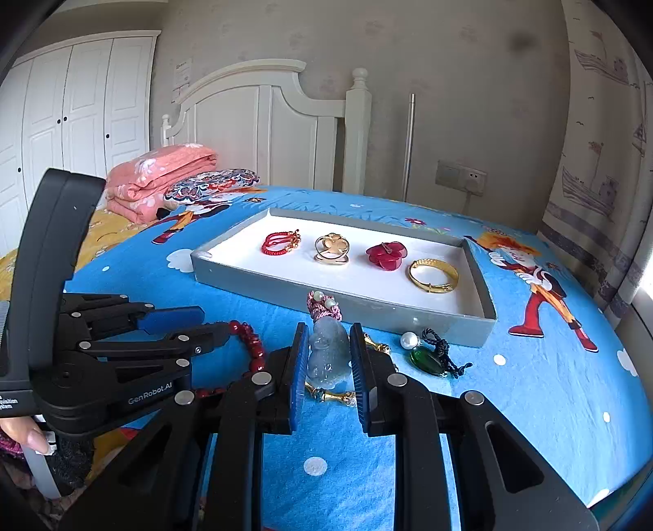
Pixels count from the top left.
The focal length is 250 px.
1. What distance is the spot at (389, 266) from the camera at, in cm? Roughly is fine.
The spot at (389, 266) sits about 27 cm away.
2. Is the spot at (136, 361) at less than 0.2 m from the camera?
yes
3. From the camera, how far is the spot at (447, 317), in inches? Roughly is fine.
Close to 7 in.
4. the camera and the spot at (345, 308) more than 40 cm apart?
no
